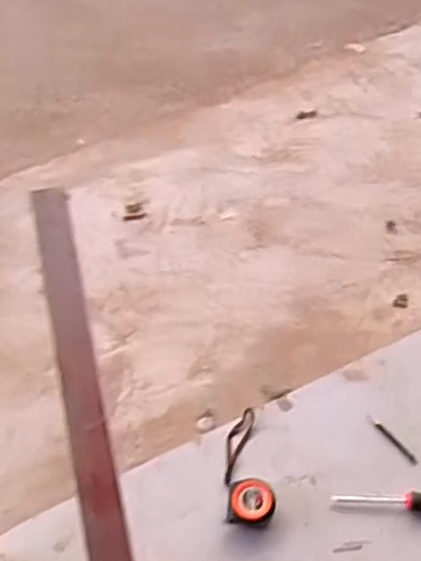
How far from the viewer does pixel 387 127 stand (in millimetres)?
1404

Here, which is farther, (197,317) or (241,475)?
(197,317)

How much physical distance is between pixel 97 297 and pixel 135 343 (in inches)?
4.52

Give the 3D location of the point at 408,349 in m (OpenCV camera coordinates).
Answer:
(0.289, 0.104, 0.969)

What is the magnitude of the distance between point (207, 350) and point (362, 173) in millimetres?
504

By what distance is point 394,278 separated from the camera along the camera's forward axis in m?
1.174

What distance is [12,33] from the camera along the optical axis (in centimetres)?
158.4

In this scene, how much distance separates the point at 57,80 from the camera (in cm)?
157.6

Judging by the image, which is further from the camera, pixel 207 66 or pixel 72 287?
pixel 207 66

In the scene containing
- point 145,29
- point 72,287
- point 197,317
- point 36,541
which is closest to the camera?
point 72,287

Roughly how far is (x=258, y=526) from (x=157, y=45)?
1.166m

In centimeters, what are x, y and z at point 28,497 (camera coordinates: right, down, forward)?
(-27.0, 32.1, 93.4)

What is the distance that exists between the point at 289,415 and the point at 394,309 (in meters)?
0.332

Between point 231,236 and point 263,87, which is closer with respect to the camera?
point 231,236

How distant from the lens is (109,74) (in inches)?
62.14

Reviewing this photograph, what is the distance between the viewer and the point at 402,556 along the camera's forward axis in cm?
80.8

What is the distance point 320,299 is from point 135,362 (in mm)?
342

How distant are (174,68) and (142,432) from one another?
0.918 metres

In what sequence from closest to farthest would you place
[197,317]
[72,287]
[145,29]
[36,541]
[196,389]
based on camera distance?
[72,287] < [36,541] < [196,389] < [197,317] < [145,29]

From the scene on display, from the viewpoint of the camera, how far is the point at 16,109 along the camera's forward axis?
1512 millimetres

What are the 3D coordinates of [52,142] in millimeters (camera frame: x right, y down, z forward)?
(-341, -290, 1476)

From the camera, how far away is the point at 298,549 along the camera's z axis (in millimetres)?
809

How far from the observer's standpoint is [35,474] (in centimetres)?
95.8
